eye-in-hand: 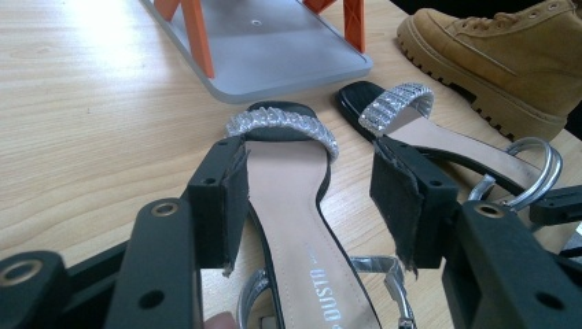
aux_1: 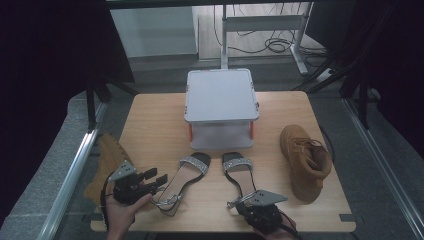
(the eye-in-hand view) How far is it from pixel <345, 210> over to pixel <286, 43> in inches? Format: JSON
{"estimate_in": 9.6}

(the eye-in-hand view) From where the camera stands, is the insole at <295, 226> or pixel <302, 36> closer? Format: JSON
{"estimate": "insole at <295, 226>"}

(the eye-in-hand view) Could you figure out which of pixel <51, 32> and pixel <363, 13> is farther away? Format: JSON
{"estimate": "pixel <363, 13>"}

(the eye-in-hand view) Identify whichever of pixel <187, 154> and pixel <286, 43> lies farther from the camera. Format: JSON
{"estimate": "pixel <286, 43>"}

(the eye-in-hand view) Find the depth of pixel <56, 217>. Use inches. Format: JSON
{"estimate_in": 7.3}

